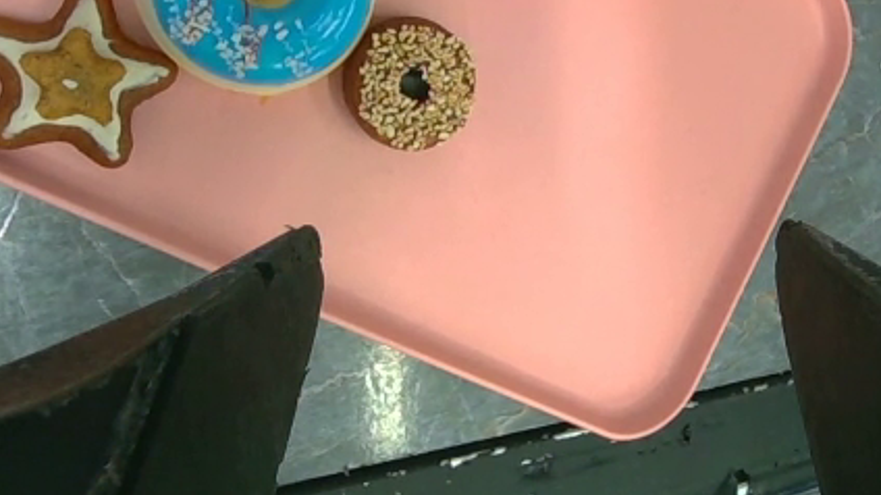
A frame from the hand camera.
Query: Scanning the image right to left, which of the star cookie at 75,77 or the sesame donut at 408,80 would the arm reach last?
Result: The star cookie
Query: Compared with the star cookie at 75,77, which side edge of the frame is the sesame donut at 408,80 closer to, right or left?
Result: Right
